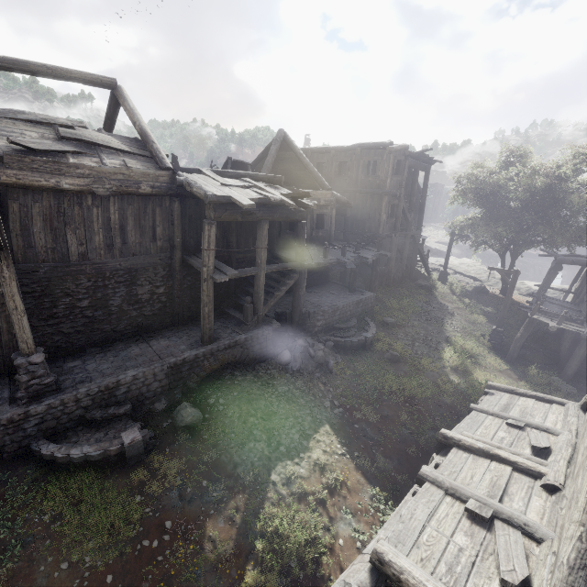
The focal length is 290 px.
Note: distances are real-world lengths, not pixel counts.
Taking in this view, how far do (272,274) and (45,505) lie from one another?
10.0 m

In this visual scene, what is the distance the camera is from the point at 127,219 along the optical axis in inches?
386

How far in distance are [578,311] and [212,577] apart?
2222 cm

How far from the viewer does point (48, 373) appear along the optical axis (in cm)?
763

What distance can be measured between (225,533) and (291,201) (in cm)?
998

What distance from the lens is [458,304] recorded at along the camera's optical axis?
2334cm

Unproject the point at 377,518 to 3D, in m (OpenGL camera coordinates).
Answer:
(2.25, -6.05, -7.88)

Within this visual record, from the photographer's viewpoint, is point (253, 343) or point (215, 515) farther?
point (253, 343)

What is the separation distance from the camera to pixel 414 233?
24.0 m

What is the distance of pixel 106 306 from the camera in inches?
397

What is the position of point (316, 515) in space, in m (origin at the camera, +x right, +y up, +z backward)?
(0.58, -5.48, -7.23)

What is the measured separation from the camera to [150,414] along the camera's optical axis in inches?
360

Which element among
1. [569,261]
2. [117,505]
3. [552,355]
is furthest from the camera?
[569,261]

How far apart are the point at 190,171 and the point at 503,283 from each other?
96.2 feet

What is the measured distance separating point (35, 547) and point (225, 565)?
3.86 meters

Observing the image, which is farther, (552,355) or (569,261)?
(569,261)

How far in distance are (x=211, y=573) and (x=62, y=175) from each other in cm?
1063

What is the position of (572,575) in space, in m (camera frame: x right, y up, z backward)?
(3.79, -3.82, -3.98)

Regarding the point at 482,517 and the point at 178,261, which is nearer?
the point at 482,517

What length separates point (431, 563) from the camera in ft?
16.4

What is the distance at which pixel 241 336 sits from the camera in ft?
37.3

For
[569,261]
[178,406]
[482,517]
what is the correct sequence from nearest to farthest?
[482,517] < [178,406] < [569,261]

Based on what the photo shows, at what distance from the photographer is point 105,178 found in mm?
8969
